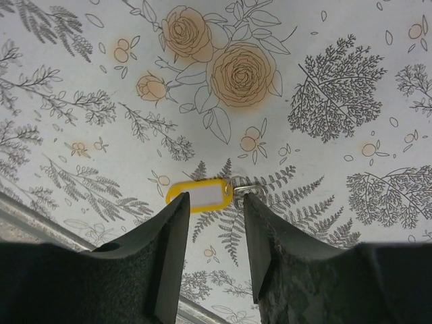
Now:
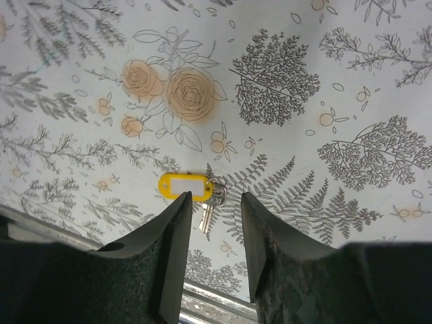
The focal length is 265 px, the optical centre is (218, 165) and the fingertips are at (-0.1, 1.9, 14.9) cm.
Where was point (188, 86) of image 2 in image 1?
[244, 66]
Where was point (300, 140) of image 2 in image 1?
[336, 162]
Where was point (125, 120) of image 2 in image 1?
[146, 78]
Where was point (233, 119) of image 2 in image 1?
[278, 120]
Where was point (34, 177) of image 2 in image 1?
out of view
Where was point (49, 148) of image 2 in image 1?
[14, 77]
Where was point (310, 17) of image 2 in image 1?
[402, 42]
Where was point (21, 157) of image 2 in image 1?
out of view
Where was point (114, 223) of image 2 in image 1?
[78, 198]
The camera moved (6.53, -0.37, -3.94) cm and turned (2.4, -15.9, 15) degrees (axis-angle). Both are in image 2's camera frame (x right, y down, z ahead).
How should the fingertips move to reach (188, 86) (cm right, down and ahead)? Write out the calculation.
Match in image 1: (244, 66)
Lens distortion: small
Without the rotation = (244, 66) rotated by (-2.4, 15.9, -15) degrees = (293, 60)
Disparity in x = 293 - 188 = 105 px
Pixels from centre = 293 - 218 = 75 px
Depth = (focal length × move right - pixels from centre × move ahead) / disparity = (265 × 6.53 - 75 × (-3.94)) / 105 = (1730.45 - (-295.5)) / 105 = 2025.95 / 105 = 19.3 cm
Right of the camera = (x - centre x) × depth / focal length = (188 - 218) × 19.3 / 265 = -2.2 cm
Down from the camera = (y - centre y) × depth / focal length = (86 - 165) × 19.3 / 265 = -5.8 cm
Offset = (right, down, depth) - fingertips = (-2.2, -5.8, 19.3) - (-0.1, 1.9, 14.9) = (-2.1, -7.7, 4.4) cm
Between the fingers? no
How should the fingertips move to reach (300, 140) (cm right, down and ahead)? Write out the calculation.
Match in image 1: (336, 162)
Lens distortion: small
Without the rotation = (336, 162) rotated by (-2.4, 15.9, -15) degrees = (434, 127)
Disparity in x = 434 - 300 = 134 px
Pixels from centre = 434 - 218 = 216 px
Depth = (focal length × move right - pixels from centre × move ahead) / disparity = (265 × 6.53 - 216 × (-3.94)) / 134 = (1730.45 - (-851.04)) / 134 = 2581.49 / 134 = 19.3 cm
Right of the camera = (x - centre x) × depth / focal length = (300 - 218) × 19.3 / 265 = 6.0 cm
Down from the camera = (y - centre y) × depth / focal length = (140 - 165) × 19.3 / 265 = -1.8 cm
Offset = (right, down, depth) - fingertips = (6.0, -1.8, 19.3) - (-0.1, 1.9, 14.9) = (6.1, -3.7, 4.4) cm
Between the fingers? no
